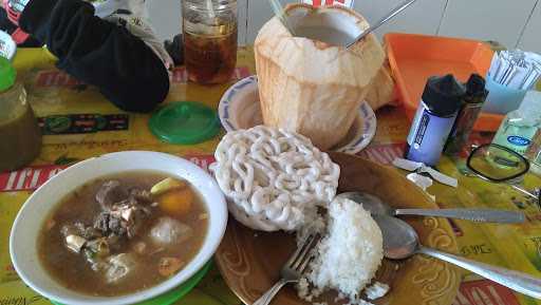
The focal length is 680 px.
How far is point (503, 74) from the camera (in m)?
0.82
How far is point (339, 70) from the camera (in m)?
0.70
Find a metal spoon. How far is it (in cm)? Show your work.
Pixel: (447, 213)
Opposite edges: (337, 196), (523, 220)
Size in pixels = √((523 − 337)² + (220 − 196)²) = 188 px
Physical size ≈ 18.6 cm
Distance from the camera = focal length × physical size / size in pixels = 680 × 18.6 / 188 = 67.3 cm
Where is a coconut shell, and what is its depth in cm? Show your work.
Pixel: (314, 78)
Opposite edges: (271, 19), (349, 128)
Size in pixels = √((349 − 271)² + (128 − 19)²) = 134 px
Physical size ≈ 14.1 cm
Distance from the camera = focal length × physical size / size in pixels = 680 × 14.1 / 134 = 71.6 cm
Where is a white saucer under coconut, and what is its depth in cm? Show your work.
Pixel: (252, 115)
Opposite edges: (220, 102), (374, 134)
Size in pixels = √((374 − 220)² + (134 − 102)²) = 157 px
Physical size ≈ 18.6 cm
Distance from the camera = focal length × physical size / size in pixels = 680 × 18.6 / 157 = 80.6 cm
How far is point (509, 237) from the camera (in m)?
0.71
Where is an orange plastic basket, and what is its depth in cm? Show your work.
Pixel: (436, 62)
Opposite edges: (387, 51), (502, 115)
Size in pixels = √((502 − 387)² + (115 − 51)²) = 132 px
Physical size ≈ 18.7 cm
Distance from the camera = focal length × physical size / size in pixels = 680 × 18.7 / 132 = 96.3 cm
